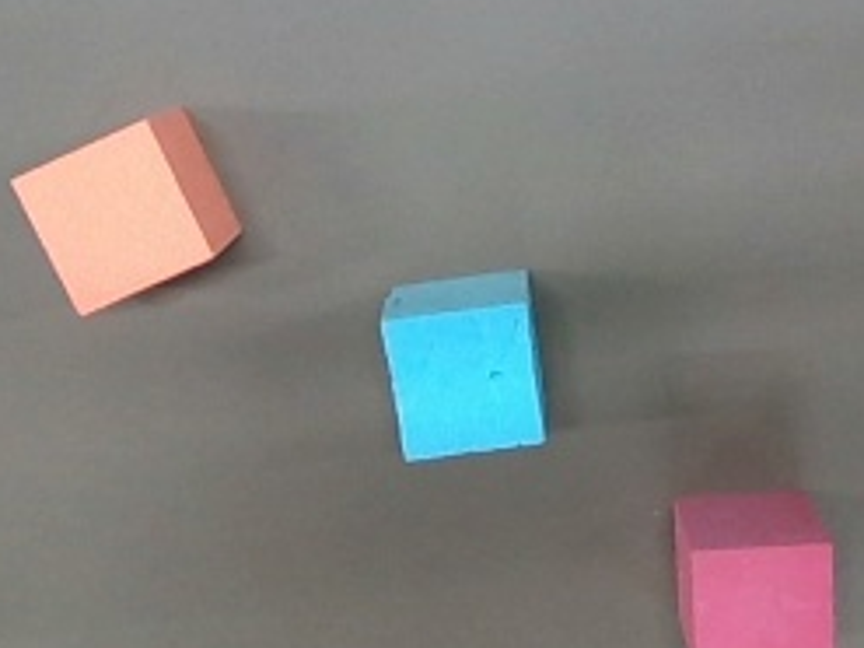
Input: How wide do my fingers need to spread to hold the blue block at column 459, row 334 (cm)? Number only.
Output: 5.6
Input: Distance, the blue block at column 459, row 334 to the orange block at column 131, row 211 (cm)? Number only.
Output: 13.6
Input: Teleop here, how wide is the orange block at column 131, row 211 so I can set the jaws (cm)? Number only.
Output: 7.2
